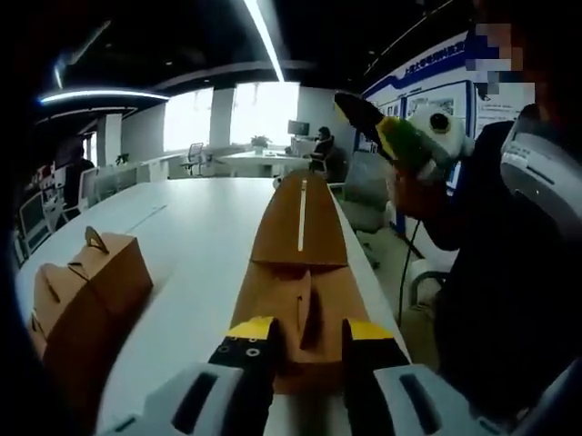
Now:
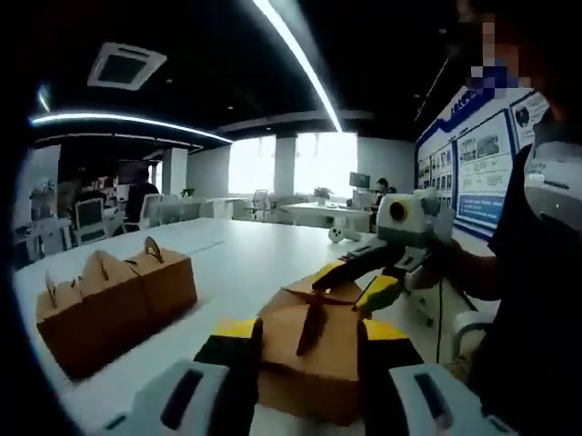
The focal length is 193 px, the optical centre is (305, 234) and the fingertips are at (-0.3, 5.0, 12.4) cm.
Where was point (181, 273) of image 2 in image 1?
[130, 260]
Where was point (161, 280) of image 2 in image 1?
[111, 275]
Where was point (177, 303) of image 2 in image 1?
[134, 296]
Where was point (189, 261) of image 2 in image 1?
[135, 242]
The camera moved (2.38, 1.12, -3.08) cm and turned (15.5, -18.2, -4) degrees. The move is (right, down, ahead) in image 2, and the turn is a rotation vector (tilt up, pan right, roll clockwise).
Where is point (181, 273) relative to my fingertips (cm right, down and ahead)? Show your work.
In image 1: (130, 260)
Lens distortion: too large to triangulate
Depth by eye: about 25.1 cm
Right of the camera: about -19.5 cm
Down from the camera: about 6.2 cm
Offset = (right, down, depth) - fingertips = (-19.5, 6.2, 25.1) - (-0.3, 5.0, 12.4) = (-19.2, 1.2, 12.7) cm
Between the fingers? no
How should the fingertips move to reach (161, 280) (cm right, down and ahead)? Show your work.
In image 1: (111, 275)
Lens distortion: too large to triangulate
Depth by eye: about 21.4 cm
Right of the camera: about -20.8 cm
Down from the camera: about 6.7 cm
Offset = (right, down, depth) - fingertips = (-20.8, 6.7, 21.4) - (-0.3, 5.0, 12.4) = (-20.5, 1.7, 9.0) cm
Between the fingers? no
